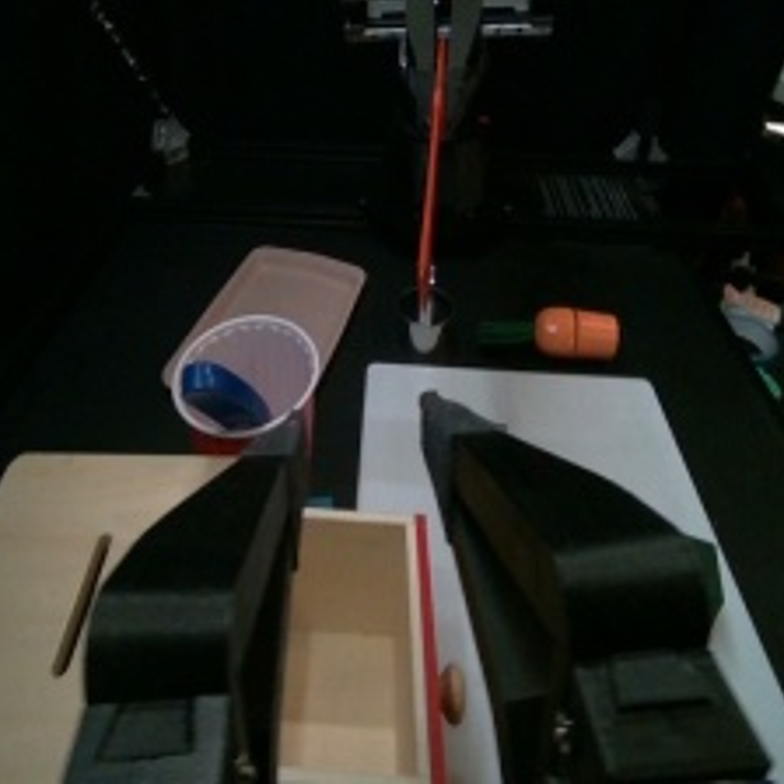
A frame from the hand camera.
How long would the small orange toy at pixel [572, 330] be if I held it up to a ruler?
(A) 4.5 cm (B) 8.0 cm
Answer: B
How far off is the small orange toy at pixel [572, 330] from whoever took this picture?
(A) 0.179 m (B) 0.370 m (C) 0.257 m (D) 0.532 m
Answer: D
